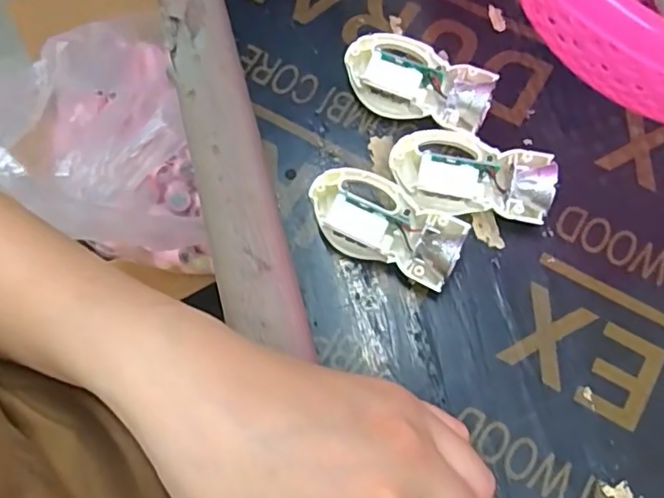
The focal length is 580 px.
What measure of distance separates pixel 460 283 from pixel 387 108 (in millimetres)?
86

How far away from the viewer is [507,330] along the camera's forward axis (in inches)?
9.44

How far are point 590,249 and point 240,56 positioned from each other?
18.4 cm

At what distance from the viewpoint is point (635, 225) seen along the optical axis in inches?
9.76

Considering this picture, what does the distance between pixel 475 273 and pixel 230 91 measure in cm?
13.8

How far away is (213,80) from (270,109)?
1.14 inches

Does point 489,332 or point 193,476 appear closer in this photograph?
point 193,476

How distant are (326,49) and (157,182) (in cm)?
56.4

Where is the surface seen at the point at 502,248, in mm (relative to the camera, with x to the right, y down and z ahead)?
(74, 0, 250)

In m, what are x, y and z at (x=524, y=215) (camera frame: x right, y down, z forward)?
(0.080, -0.014, 0.240)

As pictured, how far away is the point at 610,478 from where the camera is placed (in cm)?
22.2

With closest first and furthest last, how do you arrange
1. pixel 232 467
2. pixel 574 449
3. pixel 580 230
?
pixel 232 467 < pixel 574 449 < pixel 580 230

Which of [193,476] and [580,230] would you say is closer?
[193,476]

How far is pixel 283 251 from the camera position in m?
0.25

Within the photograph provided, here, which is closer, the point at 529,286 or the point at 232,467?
the point at 232,467

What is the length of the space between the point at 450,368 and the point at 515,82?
13.7 cm

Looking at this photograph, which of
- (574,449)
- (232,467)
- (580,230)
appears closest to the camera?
(232,467)

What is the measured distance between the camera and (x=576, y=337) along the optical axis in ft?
0.78

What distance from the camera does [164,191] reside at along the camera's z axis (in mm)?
782

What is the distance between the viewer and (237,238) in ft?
0.80

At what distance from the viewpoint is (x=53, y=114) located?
2.232 feet

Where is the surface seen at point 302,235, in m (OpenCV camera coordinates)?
(-0.013, -0.006, 0.256)

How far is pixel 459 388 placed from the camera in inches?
9.24
